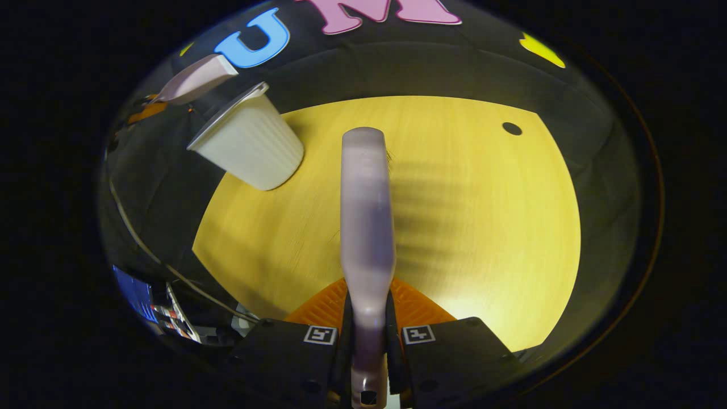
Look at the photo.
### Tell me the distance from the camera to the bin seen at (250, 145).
21.2 cm.

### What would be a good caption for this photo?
A gripper holds a pale handle over a yellow wooden surface with a white container on it.

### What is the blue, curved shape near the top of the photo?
A letter U

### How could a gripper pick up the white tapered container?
Pinch it by the rim

